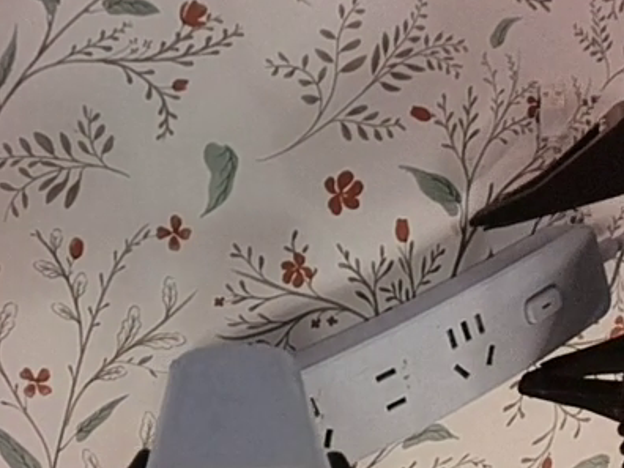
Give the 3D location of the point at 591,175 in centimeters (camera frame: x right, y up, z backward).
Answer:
(9.3, 1.8, -16.2)

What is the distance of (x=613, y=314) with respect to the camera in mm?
247

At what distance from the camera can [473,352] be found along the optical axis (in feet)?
0.651

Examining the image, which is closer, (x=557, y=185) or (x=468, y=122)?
(x=557, y=185)

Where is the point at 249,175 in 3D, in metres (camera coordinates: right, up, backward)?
(-0.024, 0.023, -0.206)

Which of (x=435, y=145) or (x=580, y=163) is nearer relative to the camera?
(x=580, y=163)

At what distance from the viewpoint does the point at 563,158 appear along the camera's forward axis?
0.190m

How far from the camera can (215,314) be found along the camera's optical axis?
8.04 inches

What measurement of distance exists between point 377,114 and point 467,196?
53 mm

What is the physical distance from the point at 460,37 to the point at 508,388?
0.160 meters

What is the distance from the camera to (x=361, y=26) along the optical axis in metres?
0.214

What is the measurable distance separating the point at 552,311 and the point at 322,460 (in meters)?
0.166

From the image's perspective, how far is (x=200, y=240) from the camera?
0.664 feet

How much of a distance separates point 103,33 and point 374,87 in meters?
0.113

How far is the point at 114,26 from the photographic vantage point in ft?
0.630

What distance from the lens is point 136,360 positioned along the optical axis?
19.8 cm

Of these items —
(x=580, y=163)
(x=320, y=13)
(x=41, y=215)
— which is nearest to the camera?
(x=580, y=163)

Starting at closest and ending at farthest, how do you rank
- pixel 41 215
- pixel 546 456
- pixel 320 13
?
1. pixel 41 215
2. pixel 320 13
3. pixel 546 456

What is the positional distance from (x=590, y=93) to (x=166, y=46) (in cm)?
20.3

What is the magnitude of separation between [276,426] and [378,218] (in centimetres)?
15.1

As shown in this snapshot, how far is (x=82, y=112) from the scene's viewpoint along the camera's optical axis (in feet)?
0.626

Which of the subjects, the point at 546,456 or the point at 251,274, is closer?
the point at 251,274

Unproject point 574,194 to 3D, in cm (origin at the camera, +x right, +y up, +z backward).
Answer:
(9.0, 1.2, -17.0)
